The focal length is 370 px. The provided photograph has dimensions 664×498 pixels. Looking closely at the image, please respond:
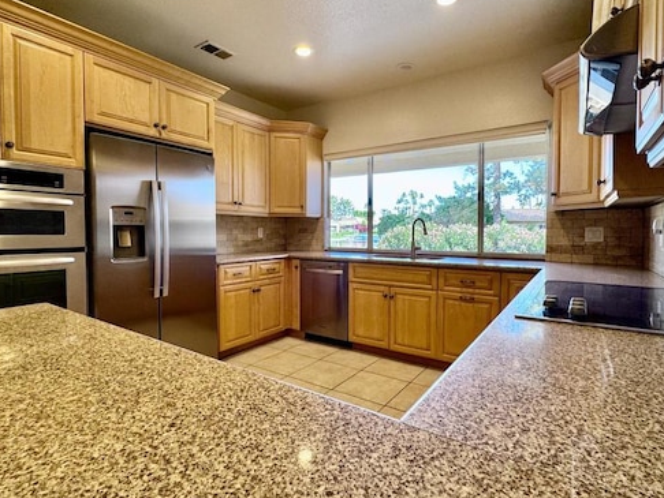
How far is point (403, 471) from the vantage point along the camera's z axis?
1.23 ft

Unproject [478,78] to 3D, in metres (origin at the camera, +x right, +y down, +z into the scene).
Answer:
(1.30, -1.51, 3.16)

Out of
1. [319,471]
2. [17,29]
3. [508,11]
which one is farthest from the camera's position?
[508,11]

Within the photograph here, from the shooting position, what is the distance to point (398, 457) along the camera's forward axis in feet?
1.32

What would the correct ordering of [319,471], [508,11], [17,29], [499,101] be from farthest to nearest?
[499,101]
[508,11]
[17,29]
[319,471]

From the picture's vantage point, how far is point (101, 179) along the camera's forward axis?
2.25 m

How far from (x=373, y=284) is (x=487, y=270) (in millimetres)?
967

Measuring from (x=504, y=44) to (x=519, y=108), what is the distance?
1.73ft

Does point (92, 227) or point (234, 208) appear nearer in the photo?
point (92, 227)

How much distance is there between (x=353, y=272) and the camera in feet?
11.0

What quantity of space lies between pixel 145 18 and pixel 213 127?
823mm

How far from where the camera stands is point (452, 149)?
348 centimetres

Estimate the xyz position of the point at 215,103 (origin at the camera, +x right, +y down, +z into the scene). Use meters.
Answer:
(-0.98, -1.24, 3.11)

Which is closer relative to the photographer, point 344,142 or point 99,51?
point 99,51

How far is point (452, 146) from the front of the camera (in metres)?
3.45

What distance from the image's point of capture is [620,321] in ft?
3.40

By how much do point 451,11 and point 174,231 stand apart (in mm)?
2392

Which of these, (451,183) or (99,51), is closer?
(99,51)

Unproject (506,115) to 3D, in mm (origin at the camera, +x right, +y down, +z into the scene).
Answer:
(1488, -1144, 3063)

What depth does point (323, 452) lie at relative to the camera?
0.41 m

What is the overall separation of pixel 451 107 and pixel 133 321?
10.2 ft

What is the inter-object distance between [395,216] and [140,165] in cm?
241

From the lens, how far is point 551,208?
2865mm
